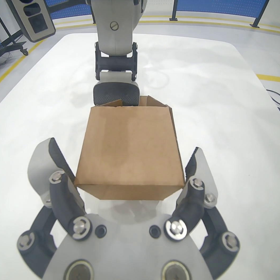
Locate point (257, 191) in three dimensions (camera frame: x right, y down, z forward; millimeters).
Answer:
(159, 69, 171)

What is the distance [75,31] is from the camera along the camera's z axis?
2.137 m

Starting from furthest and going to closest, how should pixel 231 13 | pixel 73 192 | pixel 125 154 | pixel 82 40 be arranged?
pixel 231 13, pixel 82 40, pixel 125 154, pixel 73 192

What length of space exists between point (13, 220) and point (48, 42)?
2.844 meters

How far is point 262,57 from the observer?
63.02 inches

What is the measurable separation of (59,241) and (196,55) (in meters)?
0.500

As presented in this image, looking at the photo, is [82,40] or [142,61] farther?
[82,40]

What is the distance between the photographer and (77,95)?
25.7 cm

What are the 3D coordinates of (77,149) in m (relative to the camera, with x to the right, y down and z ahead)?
(-0.098, 0.015, 0.190)

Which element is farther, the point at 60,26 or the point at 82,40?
the point at 60,26

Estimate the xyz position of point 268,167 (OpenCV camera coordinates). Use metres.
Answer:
(0.194, 0.040, 0.192)

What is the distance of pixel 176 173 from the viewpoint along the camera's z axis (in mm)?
96

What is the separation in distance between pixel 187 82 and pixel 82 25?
3175 millimetres

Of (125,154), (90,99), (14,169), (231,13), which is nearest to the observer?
(125,154)

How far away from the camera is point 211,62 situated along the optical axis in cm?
35.2

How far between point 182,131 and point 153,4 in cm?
296.5

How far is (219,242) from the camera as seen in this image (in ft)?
0.207

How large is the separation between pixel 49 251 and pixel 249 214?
21.0 cm

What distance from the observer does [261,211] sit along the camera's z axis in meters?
0.157

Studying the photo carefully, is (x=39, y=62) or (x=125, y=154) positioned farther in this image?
(x=39, y=62)

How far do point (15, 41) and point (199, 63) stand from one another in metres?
3.596

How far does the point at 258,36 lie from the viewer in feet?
6.545

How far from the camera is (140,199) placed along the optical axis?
144 mm
